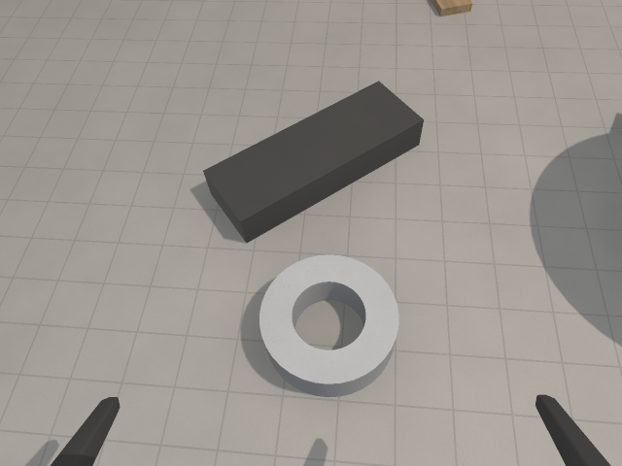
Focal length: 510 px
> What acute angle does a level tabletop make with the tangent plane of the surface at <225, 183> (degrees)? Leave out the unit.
0
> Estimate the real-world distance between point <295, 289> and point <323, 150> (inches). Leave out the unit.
3.2
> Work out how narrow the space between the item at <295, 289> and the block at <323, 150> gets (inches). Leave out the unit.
1.4
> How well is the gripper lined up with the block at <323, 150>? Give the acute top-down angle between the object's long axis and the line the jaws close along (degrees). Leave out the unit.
34
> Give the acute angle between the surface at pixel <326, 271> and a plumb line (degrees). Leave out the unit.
90
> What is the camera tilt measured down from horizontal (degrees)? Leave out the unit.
57
